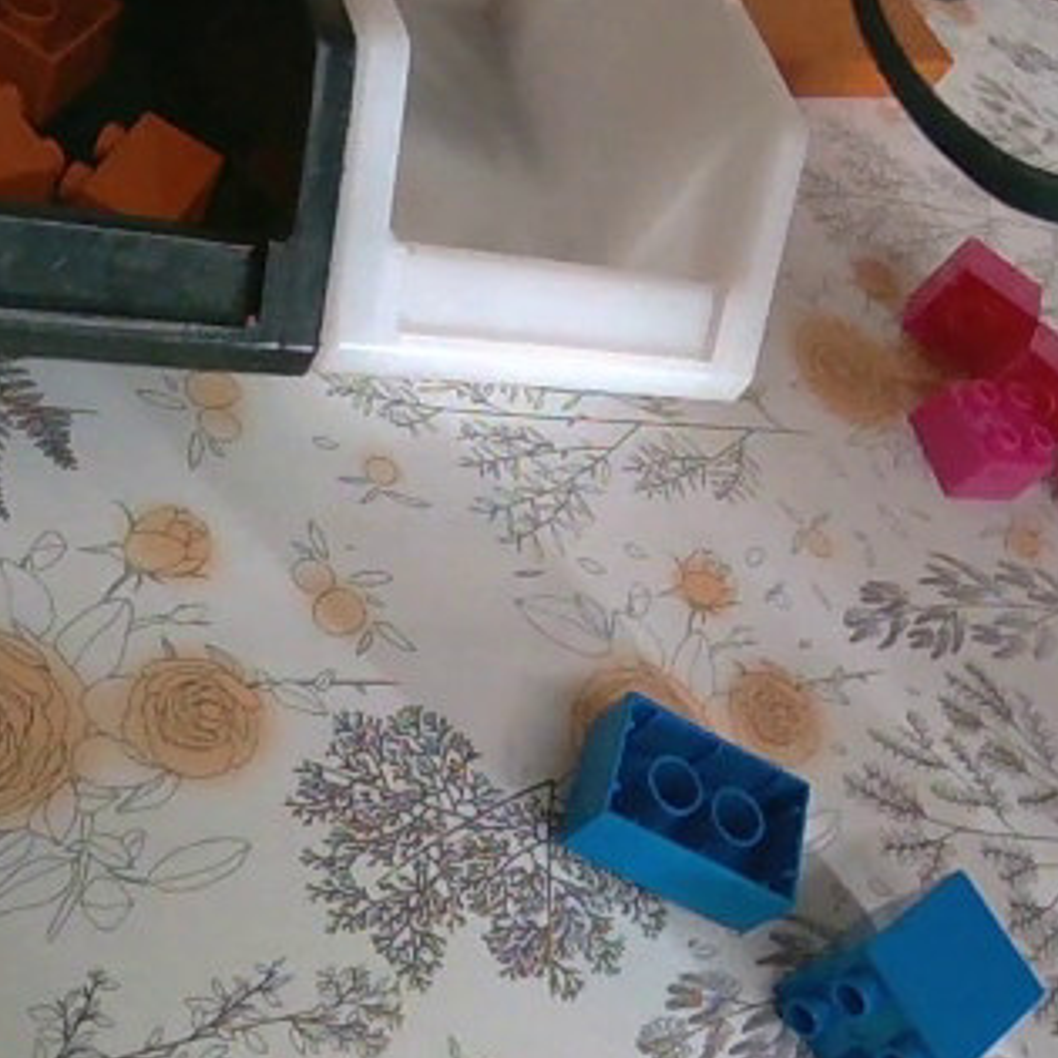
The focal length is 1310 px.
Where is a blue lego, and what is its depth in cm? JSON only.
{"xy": [686, 814], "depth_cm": 27.4}
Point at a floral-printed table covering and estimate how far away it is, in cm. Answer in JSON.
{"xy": [75, 740], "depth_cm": 24.5}
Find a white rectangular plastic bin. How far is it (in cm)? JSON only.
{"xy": [576, 149], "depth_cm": 38.0}
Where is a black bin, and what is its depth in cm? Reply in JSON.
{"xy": [240, 35], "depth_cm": 28.0}
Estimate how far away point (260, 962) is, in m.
0.24
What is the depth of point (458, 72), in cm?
39.7
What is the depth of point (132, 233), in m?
0.25
